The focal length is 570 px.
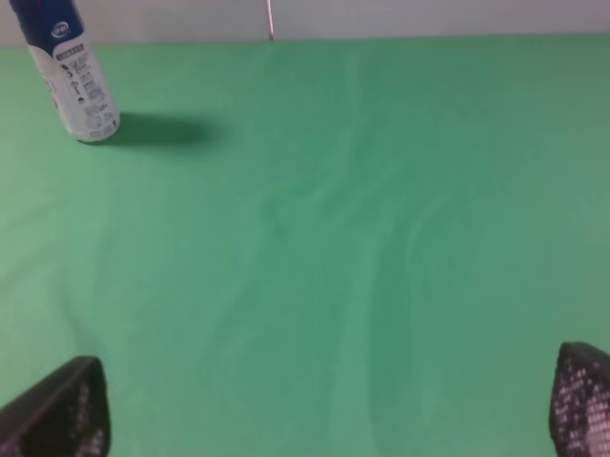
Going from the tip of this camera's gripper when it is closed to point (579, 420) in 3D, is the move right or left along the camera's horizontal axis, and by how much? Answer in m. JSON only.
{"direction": "right", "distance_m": 0.049}

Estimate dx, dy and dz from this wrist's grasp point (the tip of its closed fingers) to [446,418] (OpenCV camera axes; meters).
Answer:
(0.084, 0.085, 0.239)

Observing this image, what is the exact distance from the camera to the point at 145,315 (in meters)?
0.418

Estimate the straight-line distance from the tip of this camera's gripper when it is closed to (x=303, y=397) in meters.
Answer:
0.263

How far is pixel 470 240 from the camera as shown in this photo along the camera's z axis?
452mm

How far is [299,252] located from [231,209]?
0.075 meters

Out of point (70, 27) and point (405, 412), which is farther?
point (70, 27)

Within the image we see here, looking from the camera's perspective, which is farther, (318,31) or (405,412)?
(318,31)

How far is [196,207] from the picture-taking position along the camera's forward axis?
48.7 centimetres

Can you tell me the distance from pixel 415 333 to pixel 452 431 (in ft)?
0.229

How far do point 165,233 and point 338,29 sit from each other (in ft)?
1.063

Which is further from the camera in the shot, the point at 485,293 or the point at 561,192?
the point at 561,192

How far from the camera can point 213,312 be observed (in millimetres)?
416

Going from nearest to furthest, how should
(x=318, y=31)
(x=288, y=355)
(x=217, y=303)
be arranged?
(x=288, y=355)
(x=217, y=303)
(x=318, y=31)

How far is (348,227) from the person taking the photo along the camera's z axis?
466mm

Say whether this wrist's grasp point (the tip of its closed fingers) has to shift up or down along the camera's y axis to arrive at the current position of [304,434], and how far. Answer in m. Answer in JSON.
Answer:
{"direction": "down", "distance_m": 0.094}

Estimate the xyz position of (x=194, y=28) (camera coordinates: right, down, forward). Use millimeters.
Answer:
(-121, -228, 646)

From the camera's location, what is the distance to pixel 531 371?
0.377m

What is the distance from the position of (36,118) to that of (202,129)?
0.553 ft

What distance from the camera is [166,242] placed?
462mm

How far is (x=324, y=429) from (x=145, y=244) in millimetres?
208

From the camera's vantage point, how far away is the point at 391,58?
2.042 ft

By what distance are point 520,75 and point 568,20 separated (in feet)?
0.341

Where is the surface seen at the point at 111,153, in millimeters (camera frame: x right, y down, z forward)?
(-178, -73, 537)

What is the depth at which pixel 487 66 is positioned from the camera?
605mm

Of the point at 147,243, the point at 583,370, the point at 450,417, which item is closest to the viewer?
the point at 583,370

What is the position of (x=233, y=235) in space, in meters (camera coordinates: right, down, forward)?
(-0.057, 0.003, 0.464)
